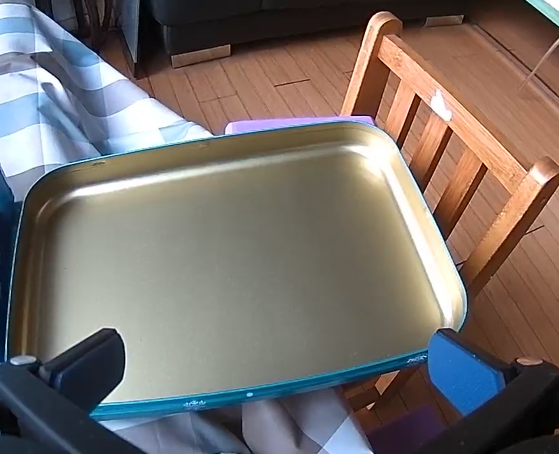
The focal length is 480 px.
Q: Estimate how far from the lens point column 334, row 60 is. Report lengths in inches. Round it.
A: 47 inches
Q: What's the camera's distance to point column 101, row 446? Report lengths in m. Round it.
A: 0.06 meters
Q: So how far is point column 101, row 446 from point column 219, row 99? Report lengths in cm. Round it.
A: 109 centimeters
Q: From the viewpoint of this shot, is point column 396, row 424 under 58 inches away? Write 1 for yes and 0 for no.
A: 1
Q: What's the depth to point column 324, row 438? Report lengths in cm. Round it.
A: 31 centimeters
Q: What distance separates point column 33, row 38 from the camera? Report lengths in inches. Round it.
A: 22 inches
